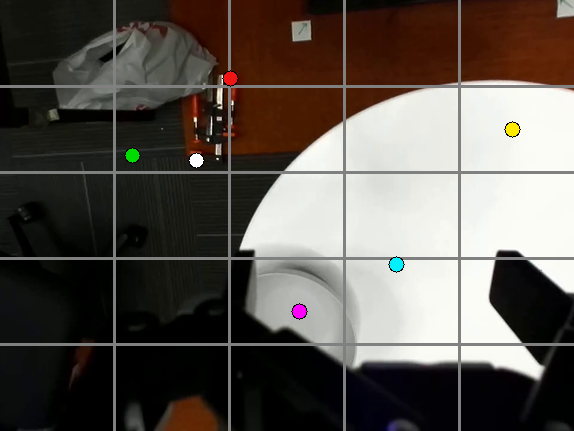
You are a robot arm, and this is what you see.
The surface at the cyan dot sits 53 cm from the camera.
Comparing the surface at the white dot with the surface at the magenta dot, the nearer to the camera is the surface at the magenta dot.
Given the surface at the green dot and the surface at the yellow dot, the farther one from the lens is the surface at the green dot.
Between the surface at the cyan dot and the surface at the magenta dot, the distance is 13 cm.
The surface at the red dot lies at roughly 124 cm from the camera.
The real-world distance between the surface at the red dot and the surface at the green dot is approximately 39 cm.
